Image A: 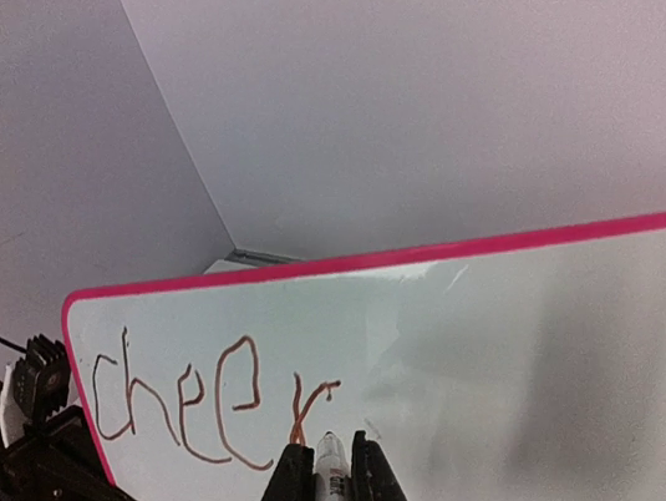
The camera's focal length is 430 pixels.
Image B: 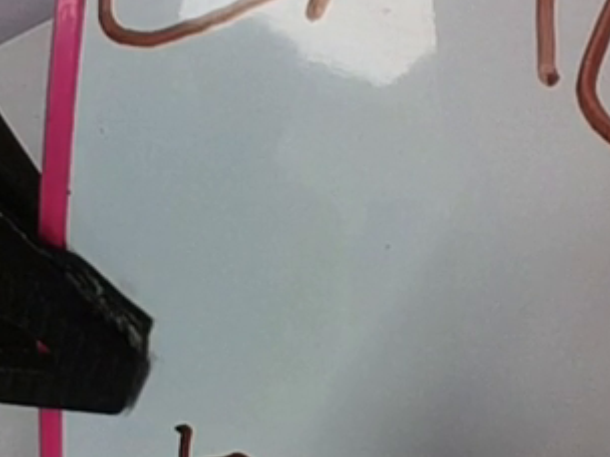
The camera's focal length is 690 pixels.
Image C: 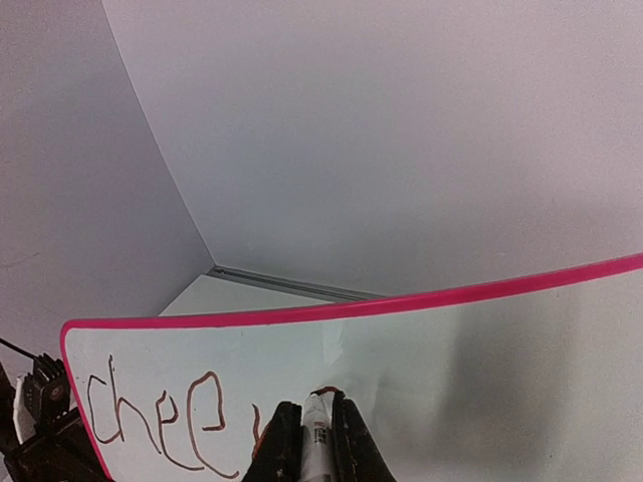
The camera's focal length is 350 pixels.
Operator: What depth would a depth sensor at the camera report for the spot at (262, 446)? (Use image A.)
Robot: 184 mm
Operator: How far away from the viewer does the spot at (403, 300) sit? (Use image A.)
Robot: 153 mm
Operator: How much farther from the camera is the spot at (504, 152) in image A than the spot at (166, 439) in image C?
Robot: 231 mm
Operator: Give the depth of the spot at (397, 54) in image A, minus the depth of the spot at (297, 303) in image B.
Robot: 289 mm
